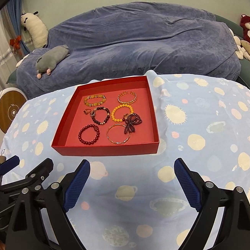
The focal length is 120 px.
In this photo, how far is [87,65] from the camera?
82.2 cm

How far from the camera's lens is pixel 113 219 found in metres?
0.174

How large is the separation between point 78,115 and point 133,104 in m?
0.176

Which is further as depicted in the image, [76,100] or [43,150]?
[76,100]

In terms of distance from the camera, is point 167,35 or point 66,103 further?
point 167,35

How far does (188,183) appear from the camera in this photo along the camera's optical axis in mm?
75

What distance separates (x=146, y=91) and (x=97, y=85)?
0.164 metres

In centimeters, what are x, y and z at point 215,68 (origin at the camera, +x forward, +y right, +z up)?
(68.7, 73.3, 47.8)

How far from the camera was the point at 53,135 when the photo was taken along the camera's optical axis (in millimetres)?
330

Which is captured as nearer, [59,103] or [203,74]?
[59,103]

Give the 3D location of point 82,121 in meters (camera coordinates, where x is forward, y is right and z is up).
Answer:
(0.342, -0.128, 0.012)

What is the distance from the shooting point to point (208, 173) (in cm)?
19.1

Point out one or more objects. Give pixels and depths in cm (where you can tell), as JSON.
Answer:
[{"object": "orange bead bracelet", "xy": [122, 113]}, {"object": "dark red bead bracelet", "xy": [89, 134]}, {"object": "thin gold bangle", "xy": [118, 134]}, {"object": "red tray", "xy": [62, 127], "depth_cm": 29.5}]

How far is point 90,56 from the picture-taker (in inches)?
35.01

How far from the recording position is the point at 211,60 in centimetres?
66.6

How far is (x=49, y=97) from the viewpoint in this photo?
0.485 meters

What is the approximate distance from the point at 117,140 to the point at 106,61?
733 millimetres

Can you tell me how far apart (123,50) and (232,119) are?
0.868m
